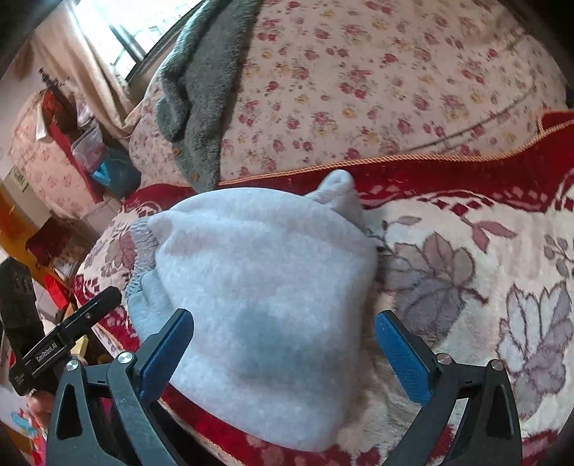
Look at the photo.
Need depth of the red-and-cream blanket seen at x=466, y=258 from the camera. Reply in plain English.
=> Measured from the camera, the red-and-cream blanket seen at x=466, y=258 is 7.0 inches away.
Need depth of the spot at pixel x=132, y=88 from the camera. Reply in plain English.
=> Measured from the camera, the spot at pixel x=132, y=88 is 28.1 inches away.
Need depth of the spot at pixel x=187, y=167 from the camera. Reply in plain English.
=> Measured from the camera, the spot at pixel x=187, y=167 is 22.8 inches away.
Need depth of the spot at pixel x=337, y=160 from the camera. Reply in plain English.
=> Measured from the camera, the spot at pixel x=337, y=160 is 15.5 inches away.
